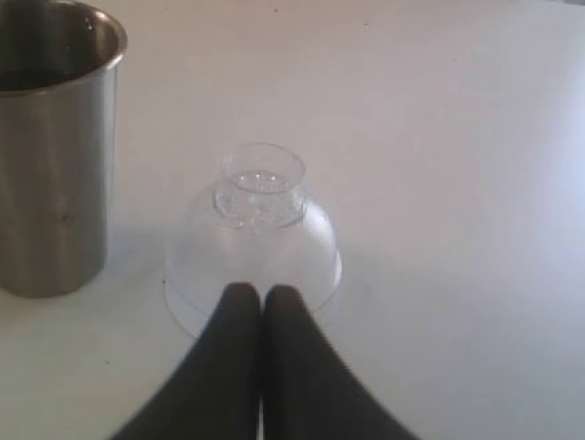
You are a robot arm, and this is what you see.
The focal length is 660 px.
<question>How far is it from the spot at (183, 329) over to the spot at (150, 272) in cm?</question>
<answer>4.3 cm</answer>
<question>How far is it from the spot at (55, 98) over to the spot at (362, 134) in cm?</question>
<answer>26.0 cm</answer>
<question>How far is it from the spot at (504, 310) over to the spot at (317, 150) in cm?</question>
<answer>16.0 cm</answer>
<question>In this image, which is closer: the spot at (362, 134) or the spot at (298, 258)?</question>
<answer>the spot at (298, 258)</answer>
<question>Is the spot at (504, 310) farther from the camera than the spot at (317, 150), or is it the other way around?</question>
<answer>the spot at (317, 150)</answer>
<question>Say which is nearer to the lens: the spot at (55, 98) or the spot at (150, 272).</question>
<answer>the spot at (55, 98)</answer>
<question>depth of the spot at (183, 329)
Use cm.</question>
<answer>31.2 cm</answer>
